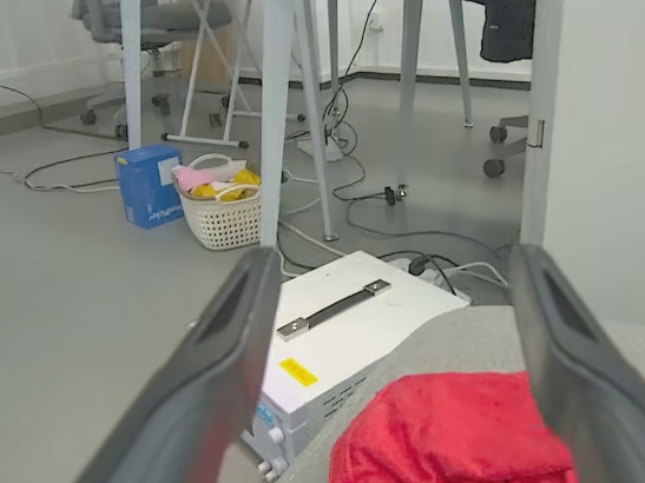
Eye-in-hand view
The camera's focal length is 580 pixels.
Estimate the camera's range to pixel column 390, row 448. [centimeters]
Roughly 31.8 centimeters from the viewpoint.
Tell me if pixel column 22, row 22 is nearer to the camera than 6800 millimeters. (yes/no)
yes
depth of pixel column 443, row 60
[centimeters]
Around 287.2 centimeters.
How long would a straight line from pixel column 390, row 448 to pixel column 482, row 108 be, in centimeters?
Straight line: 244.6 centimeters.
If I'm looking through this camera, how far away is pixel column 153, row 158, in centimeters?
157.0 centimeters.
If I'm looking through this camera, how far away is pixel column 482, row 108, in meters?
I'd say 2.550 meters.
